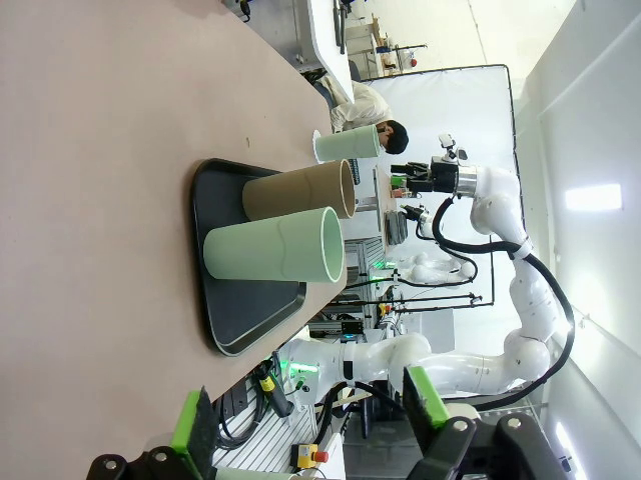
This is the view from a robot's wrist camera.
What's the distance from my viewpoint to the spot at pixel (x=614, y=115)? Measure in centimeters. 172 cm
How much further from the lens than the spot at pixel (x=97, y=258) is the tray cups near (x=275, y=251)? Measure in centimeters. 11 cm
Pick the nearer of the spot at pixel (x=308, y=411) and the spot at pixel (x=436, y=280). The spot at pixel (x=308, y=411)
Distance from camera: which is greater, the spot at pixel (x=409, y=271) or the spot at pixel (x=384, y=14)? The spot at pixel (x=384, y=14)
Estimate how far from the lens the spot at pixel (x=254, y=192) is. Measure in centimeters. 53 cm
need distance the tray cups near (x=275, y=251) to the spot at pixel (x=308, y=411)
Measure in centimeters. 90 cm
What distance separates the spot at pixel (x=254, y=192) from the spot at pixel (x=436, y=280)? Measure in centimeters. 198 cm
